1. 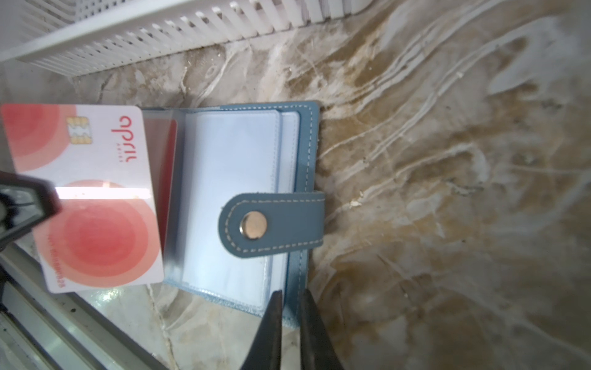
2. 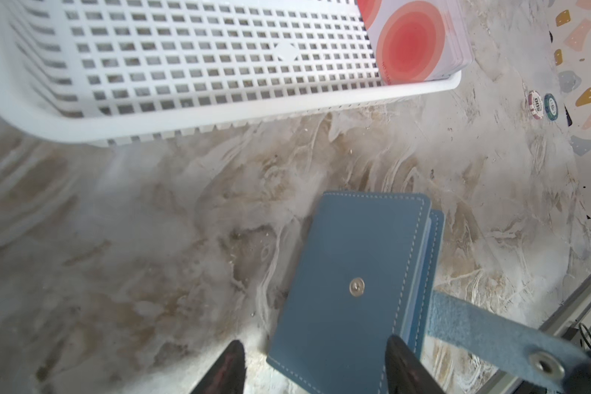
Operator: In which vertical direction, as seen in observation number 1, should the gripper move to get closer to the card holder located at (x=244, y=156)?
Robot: up
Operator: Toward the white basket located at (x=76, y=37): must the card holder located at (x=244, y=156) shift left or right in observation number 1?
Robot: left
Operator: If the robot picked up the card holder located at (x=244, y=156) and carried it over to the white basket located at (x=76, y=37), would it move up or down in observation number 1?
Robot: up
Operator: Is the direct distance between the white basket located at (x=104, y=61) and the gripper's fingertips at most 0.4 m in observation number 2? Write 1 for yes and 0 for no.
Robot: 1
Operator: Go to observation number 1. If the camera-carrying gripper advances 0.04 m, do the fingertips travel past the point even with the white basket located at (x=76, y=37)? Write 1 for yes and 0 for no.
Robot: 0
